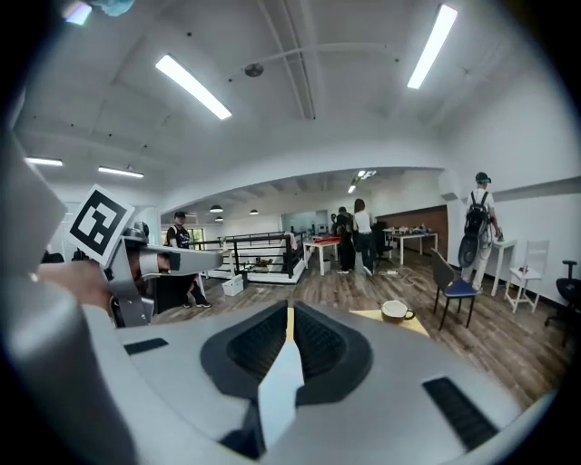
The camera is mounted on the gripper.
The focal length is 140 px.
* **the spot at (180, 195) camera distance:** 11.6 feet
* **greater camera distance (the cup, the spot at (245, 156)):** The spot at (245, 156)
